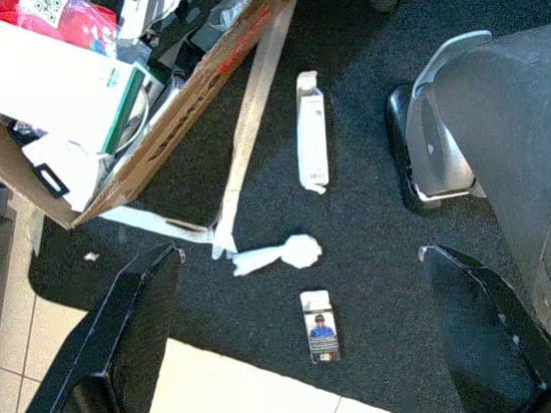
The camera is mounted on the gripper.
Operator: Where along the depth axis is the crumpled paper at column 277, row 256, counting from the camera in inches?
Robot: 24.8
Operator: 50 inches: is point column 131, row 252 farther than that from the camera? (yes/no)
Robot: no
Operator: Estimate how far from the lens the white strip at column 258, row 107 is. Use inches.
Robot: 23.7
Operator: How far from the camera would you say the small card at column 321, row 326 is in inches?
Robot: 25.4
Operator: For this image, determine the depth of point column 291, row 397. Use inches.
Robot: 27.7
